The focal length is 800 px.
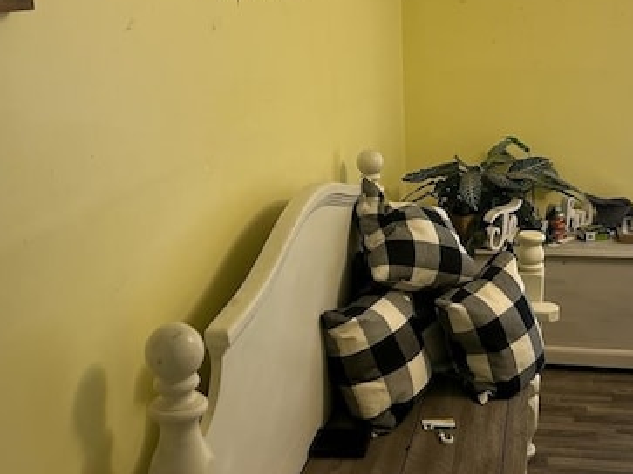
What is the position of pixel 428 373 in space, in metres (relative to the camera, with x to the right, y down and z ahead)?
(0.27, 0.33, 1.95)

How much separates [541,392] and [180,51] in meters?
2.11

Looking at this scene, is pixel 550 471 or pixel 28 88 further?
pixel 550 471

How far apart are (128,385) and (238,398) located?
20cm

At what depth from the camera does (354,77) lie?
2.54 m

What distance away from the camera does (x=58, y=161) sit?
1.08 m

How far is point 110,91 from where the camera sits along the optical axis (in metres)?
1.19

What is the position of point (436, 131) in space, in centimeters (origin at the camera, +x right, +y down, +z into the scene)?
(51, -45, 337)

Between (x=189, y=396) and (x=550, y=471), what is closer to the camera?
(x=189, y=396)

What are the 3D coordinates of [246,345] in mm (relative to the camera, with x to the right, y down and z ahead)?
(-115, 183, 1390)

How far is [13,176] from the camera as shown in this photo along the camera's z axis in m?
1.00

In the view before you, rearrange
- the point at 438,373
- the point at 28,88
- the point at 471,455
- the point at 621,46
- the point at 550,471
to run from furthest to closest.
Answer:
1. the point at 621,46
2. the point at 550,471
3. the point at 438,373
4. the point at 471,455
5. the point at 28,88

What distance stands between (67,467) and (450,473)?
829 millimetres

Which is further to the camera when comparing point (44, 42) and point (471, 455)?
point (471, 455)

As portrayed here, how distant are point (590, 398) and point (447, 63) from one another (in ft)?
4.76

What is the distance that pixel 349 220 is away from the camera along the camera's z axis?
2.03 meters

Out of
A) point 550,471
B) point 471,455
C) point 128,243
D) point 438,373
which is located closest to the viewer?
point 128,243

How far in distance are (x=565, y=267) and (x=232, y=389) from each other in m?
1.98

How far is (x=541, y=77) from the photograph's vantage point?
3.19 meters

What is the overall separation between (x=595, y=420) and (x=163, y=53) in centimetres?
209

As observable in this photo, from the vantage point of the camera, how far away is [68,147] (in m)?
1.10

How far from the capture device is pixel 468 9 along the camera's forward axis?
320 cm

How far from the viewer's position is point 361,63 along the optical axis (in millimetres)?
2630
